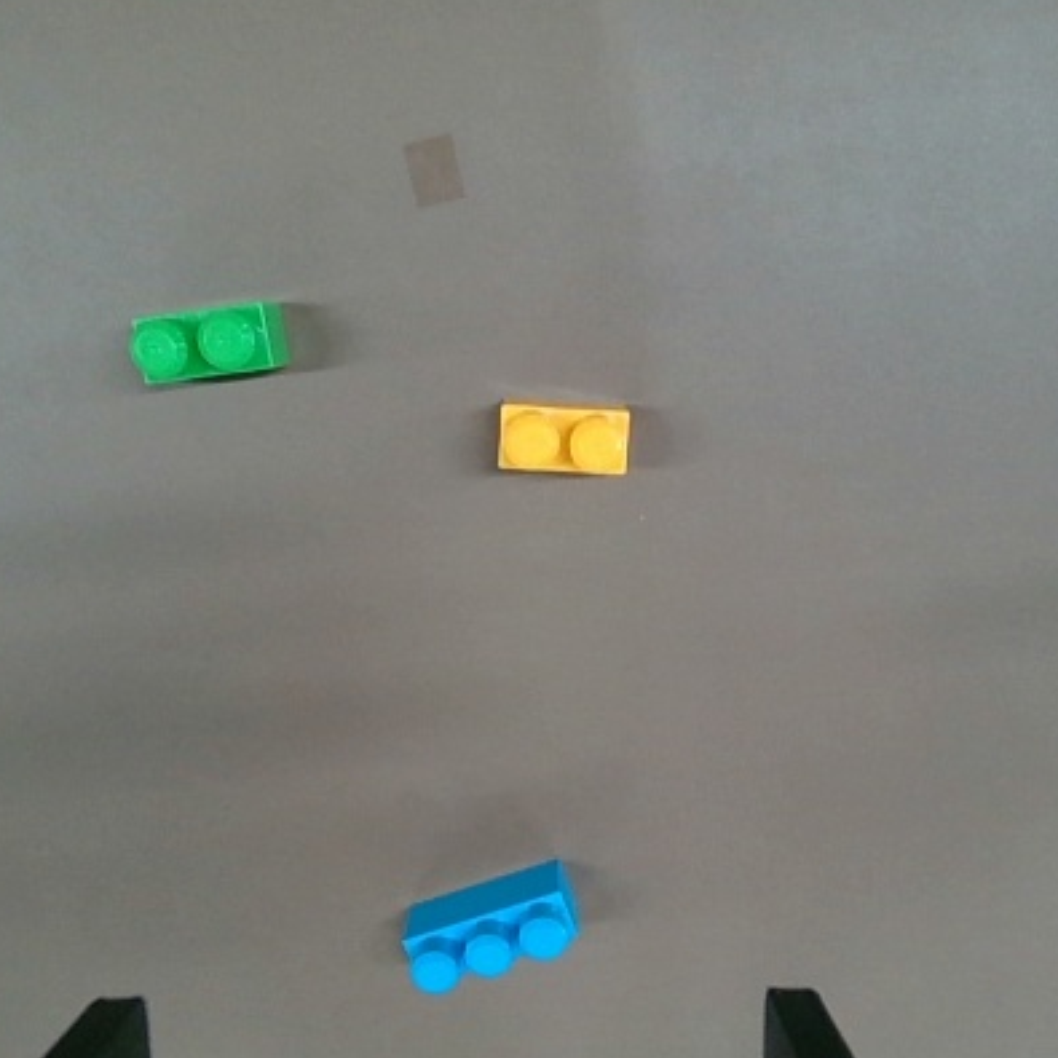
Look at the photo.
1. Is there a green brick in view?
Yes, there is.
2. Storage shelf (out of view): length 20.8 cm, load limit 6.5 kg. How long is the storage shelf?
20.8 cm
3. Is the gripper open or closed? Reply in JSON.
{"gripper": "open"}
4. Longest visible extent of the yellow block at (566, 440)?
Around 6.1 cm.
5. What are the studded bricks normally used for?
Building toy models
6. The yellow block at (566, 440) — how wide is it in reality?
Around 3.2 cm.
